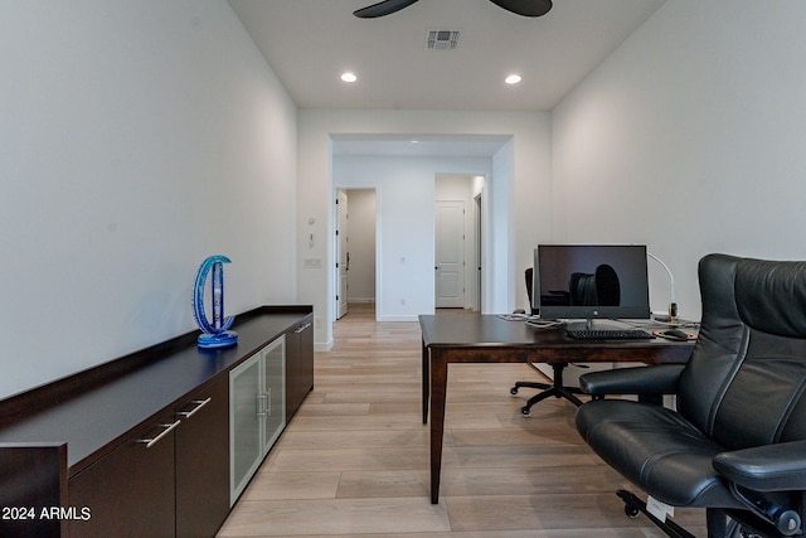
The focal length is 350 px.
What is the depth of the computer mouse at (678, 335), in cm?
177.9
